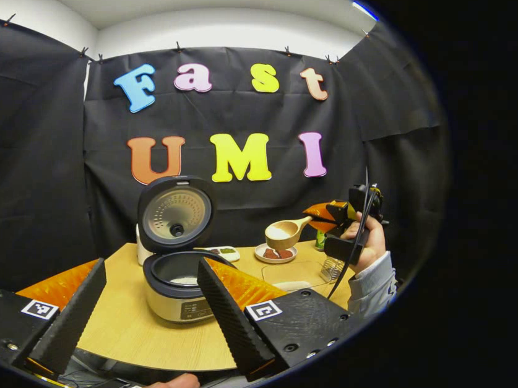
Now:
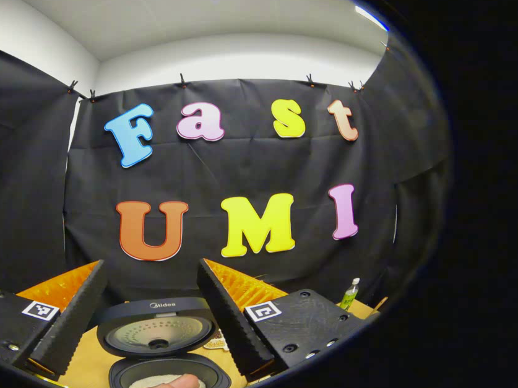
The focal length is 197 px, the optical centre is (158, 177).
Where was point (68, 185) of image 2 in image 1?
[86, 129]
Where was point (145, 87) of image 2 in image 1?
[147, 51]
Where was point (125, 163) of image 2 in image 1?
[133, 109]
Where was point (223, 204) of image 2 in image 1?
[211, 139]
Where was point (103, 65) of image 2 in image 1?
[101, 32]
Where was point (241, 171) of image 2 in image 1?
[226, 114]
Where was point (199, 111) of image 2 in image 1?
[192, 70]
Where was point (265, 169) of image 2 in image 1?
[244, 114]
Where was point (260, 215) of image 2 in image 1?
[241, 149]
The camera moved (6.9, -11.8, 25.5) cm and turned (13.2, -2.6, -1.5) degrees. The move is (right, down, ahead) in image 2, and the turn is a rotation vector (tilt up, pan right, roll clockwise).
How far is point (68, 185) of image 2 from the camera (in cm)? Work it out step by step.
In image 1: (86, 129)
Lens distortion: too large to triangulate
Estimated depth ≈ 92.0 cm
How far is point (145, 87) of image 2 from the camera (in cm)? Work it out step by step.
In image 1: (147, 51)
Lens distortion: too large to triangulate
Estimated depth ≈ 104.5 cm
